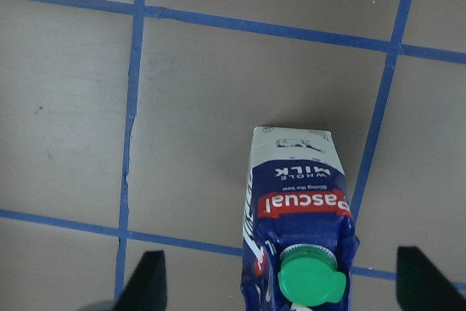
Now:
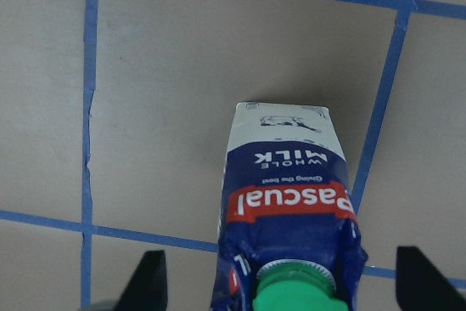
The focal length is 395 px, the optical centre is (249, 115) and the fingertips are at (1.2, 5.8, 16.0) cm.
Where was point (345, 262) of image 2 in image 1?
[344, 246]
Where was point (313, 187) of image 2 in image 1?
[320, 193]
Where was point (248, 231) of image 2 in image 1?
[274, 224]
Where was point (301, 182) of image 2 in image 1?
[311, 189]
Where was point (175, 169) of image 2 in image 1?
[201, 182]
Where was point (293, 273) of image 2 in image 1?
[306, 253]
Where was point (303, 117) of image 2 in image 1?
[310, 140]
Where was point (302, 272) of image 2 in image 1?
[313, 252]
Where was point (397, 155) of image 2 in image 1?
[389, 171]
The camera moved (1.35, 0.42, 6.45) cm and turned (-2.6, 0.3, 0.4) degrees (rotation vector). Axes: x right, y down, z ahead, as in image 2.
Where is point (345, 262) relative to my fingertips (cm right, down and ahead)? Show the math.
In image 1: (344, 246)
Lens distortion: small
Without the rotation = (344, 246) rotated by (2.6, -0.3, -0.4) degrees = (341, 226)
Parallax in y = 226 - 262 = -36 px
Pixels from centre = 226 - 115 = 111 px
Depth = (focal length * move down - pixels from centre * move ahead) / parallax = (395 * 0.42 - 111 * 6.45) / (-36) = (165.9 - 715.95) / (-36) = -550.05 / (-36) = 15.3 cm
Right of the camera = (x - centre x) * depth / focal length = (345 - 249) * 15.3 / 395 = 3.7 cm
Down from the camera = (y - centre y) * depth / focal length = (262 - 115) * 15.3 / 395 = 5.7 cm
Offset = (right, down, depth) - fingertips = (3.7, 5.7, 15.3) - (1.2, 5.8, 16.0) = (2.5, -0.1, -0.7) cm
Would closing now pinch that exact spot? maybe
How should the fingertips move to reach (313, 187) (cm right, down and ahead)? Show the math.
In image 1: (320, 193)
Lens distortion: small
Without the rotation = (320, 193) rotated by (2.6, -0.3, -0.4) degrees = (318, 174)
Parallax in y = 174 - 187 = -13 px
Pixels from centre = 174 - 115 = 59 px
Depth = (focal length * move down - pixels from centre * move ahead) / parallax = (395 * 0.42 - 59 * 6.45) / (-13) = (165.9 - 380.55) / (-13) = -214.65 / (-13) = 16.5 cm
Right of the camera = (x - centre x) * depth / focal length = (313 - 249) * 16.5 / 395 = 2.7 cm
Down from the camera = (y - centre y) * depth / focal length = (187 - 115) * 16.5 / 395 = 3.0 cm
Offset = (right, down, depth) - fingertips = (2.7, 3.0, 16.5) - (1.2, 5.8, 16.0) = (1.5, -2.8, 0.5) cm
Would closing now pinch that exact spot? no
